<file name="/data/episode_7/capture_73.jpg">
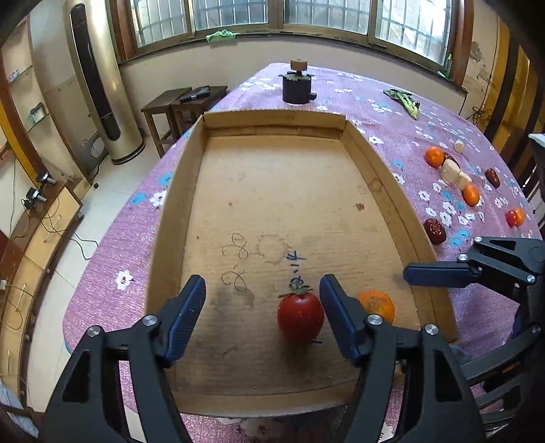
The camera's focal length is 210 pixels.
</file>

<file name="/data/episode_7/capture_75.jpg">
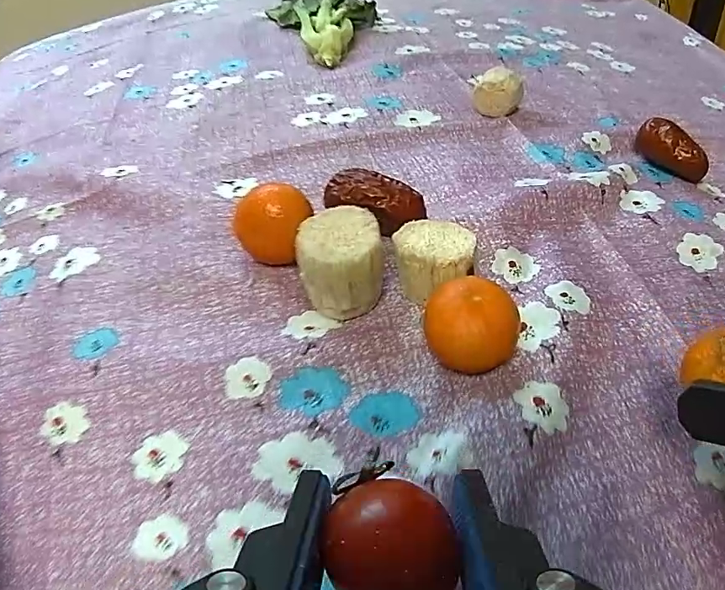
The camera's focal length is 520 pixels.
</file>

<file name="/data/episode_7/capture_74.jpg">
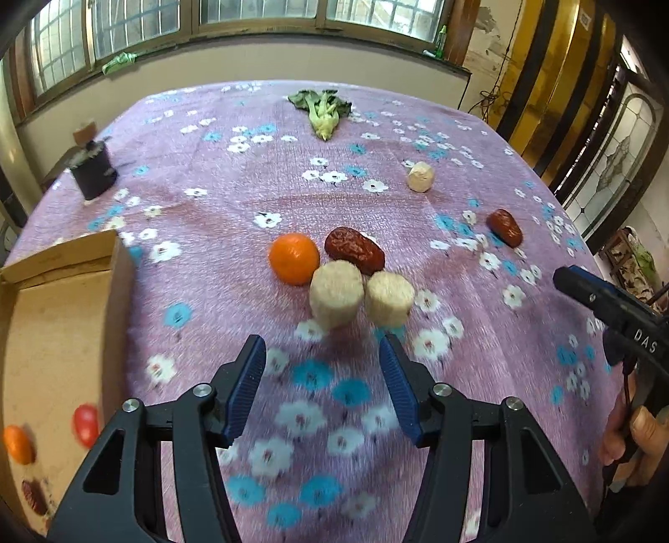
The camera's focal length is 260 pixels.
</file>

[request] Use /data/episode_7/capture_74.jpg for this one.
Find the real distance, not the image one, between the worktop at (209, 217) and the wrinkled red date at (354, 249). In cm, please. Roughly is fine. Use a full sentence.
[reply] The real-world distance between the worktop at (209, 217) and the wrinkled red date at (354, 249) is approximately 13 cm.
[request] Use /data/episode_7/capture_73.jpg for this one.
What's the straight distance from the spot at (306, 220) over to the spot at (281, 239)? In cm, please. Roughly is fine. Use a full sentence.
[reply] The estimated distance from the spot at (281, 239) to the spot at (306, 220) is 3 cm.
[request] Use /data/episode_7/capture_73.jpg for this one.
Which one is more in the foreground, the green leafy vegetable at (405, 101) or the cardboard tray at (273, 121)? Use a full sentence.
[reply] Depth-wise, of the green leafy vegetable at (405, 101) and the cardboard tray at (273, 121), the nearer is the cardboard tray.
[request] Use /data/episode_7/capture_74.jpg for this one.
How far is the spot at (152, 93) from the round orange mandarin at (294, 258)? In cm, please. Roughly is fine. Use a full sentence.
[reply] The straight-line distance between the spot at (152, 93) and the round orange mandarin at (294, 258) is 135 cm.
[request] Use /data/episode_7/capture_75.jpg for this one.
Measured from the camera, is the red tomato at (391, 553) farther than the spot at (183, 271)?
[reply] Nope
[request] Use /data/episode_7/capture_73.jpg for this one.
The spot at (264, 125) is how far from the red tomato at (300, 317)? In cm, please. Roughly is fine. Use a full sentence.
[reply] The estimated distance from the spot at (264, 125) to the red tomato at (300, 317) is 25 cm.
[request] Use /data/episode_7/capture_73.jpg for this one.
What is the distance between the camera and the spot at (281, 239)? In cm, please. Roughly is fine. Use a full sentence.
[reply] The photo places the spot at (281, 239) at a depth of 18 cm.
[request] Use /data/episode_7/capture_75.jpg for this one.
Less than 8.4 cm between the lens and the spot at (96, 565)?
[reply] Nope
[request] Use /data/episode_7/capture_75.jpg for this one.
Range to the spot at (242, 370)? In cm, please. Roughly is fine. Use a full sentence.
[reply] Relative to the camera, the spot at (242, 370) sits at a depth of 18 cm.
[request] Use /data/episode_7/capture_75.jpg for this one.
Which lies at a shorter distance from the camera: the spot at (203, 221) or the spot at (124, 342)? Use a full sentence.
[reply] Of the spot at (124, 342) and the spot at (203, 221), the one nearer the lens is the spot at (124, 342).
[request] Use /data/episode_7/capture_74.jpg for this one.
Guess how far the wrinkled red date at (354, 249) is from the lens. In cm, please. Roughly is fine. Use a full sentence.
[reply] Seen from the camera, the wrinkled red date at (354, 249) lies at a depth of 17 cm.
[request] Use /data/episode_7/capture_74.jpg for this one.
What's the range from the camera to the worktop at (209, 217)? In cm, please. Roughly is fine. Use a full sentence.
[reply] The range from the camera to the worktop at (209, 217) is 20 cm.
